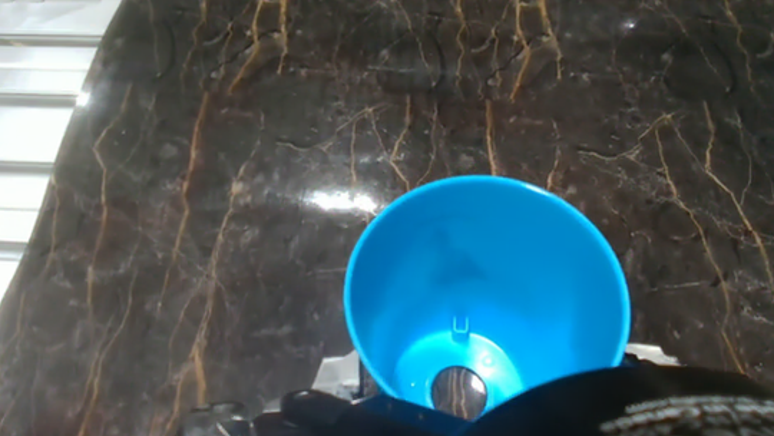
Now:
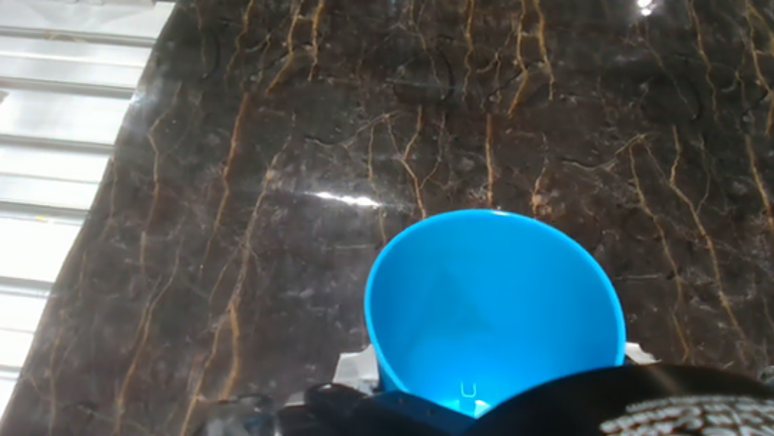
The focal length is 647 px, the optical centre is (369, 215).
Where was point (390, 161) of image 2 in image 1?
[376, 163]
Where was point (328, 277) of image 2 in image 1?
[310, 308]
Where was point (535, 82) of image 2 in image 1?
[540, 59]
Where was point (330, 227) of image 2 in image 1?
[309, 247]
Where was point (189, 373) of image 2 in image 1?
out of view
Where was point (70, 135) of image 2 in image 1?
[6, 155]
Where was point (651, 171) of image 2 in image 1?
[682, 156]
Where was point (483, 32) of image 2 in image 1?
[477, 5]
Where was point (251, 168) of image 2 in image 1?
[214, 181]
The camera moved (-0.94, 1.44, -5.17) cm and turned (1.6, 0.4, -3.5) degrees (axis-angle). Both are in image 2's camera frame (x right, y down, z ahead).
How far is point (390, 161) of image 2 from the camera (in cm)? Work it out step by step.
Match in image 1: (376, 163)
Lens distortion: small
Corrected for the turn = (376, 163) rotated by (-1.6, -0.4, 3.5) degrees = (374, 182)
Disparity in y = 182 - 161 = 21 px
Pixels from centre = 182 - 215 = -33 px
Depth = (focal length × move down - pixels from centre × move ahead) / disparity = (647 × 1.44 - (-33) × (-5.17)) / 21 = (931.68 - 170.61) / 21 = 761.07 / 21 = 36.2 cm
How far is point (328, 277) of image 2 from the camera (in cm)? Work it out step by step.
Match in image 1: (310, 308)
Lens distortion: small
Corrected for the turn = (310, 308) rotated by (-1.6, -0.4, 3.5) degrees = (299, 323)
Disparity in y = 323 - 277 = 46 px
Pixels from centre = 323 - 215 = 108 px
Depth = (focal length × move down - pixels from centre × move ahead) / disparity = (647 × 1.44 - 108 × (-5.17)) / 46 = (931.68 - (-558.36)) / 46 = 1490.04 / 46 = 32.4 cm
